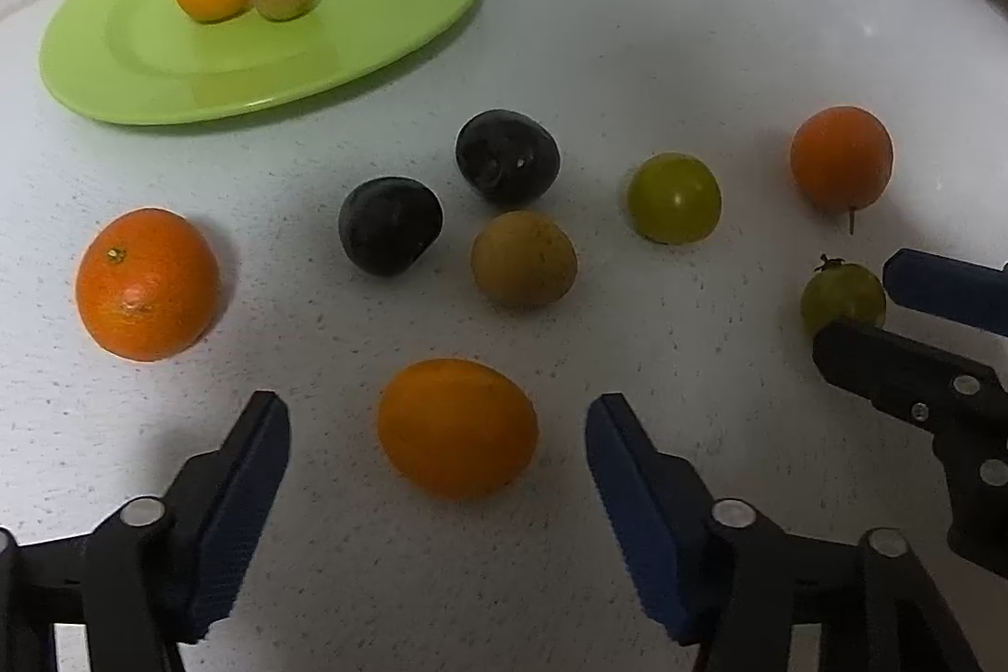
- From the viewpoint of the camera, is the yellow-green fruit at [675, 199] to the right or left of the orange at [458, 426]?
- right
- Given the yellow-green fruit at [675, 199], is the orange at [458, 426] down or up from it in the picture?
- down
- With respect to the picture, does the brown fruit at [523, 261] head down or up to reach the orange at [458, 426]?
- down
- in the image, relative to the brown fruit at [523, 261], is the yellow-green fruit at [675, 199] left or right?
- right
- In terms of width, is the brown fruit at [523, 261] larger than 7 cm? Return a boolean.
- false
